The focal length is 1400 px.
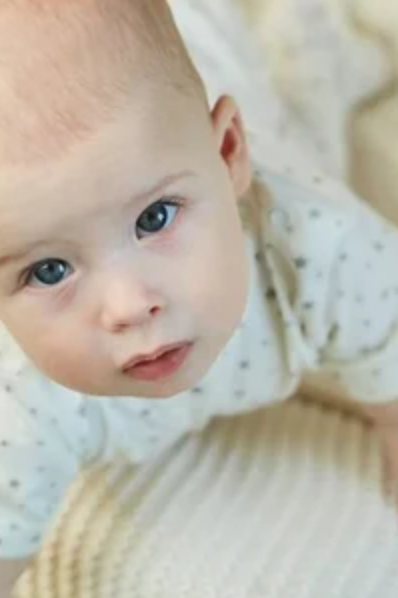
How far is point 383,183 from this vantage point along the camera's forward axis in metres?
1.14

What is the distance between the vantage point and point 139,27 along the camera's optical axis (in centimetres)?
66

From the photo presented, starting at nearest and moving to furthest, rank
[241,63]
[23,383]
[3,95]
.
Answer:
[3,95]
[23,383]
[241,63]

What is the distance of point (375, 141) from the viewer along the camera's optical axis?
1151 millimetres

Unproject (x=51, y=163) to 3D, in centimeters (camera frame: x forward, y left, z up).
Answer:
(64, 7, 6)

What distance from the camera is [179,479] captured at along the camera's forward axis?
96 centimetres

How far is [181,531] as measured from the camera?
943mm

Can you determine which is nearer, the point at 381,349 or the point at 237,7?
the point at 381,349

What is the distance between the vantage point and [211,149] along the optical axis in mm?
702

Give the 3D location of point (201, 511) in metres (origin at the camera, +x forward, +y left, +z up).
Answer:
(0.95, 0.00, -0.14)

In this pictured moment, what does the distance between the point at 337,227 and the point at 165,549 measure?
0.84ft

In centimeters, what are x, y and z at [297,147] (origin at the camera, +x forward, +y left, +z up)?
(102, -7, 11)

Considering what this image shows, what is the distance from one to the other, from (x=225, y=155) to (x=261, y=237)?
0.35 ft

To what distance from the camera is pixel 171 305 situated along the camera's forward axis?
68 centimetres

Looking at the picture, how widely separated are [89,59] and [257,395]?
1.05ft

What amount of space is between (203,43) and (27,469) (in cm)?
39

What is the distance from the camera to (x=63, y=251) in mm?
664

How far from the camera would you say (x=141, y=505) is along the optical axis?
37.4 inches

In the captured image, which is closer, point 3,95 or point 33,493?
point 3,95

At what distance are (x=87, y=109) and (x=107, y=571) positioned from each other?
1.31 ft

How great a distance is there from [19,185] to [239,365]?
26 centimetres

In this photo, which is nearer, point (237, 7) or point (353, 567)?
point (353, 567)

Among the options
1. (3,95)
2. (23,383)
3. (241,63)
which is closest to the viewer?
(3,95)
